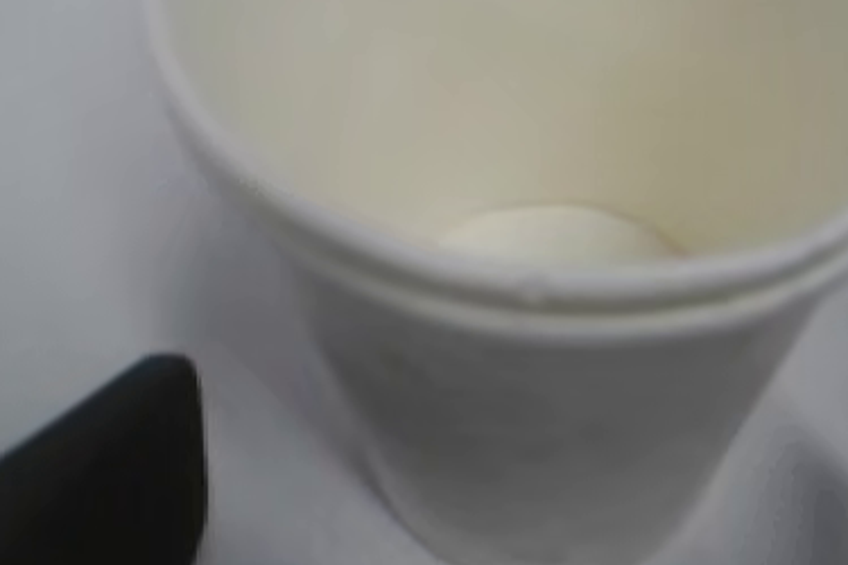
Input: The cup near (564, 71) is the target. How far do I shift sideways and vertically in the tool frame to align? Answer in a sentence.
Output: To line the gripper up with the cup near (564, 71) in its own frame, it should move 0.5 cm left and 2.5 cm up.
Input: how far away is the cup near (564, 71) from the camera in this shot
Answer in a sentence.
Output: The camera is 15.3 cm from the cup near (564, 71).
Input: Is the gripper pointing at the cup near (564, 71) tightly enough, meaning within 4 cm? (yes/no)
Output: Yes.
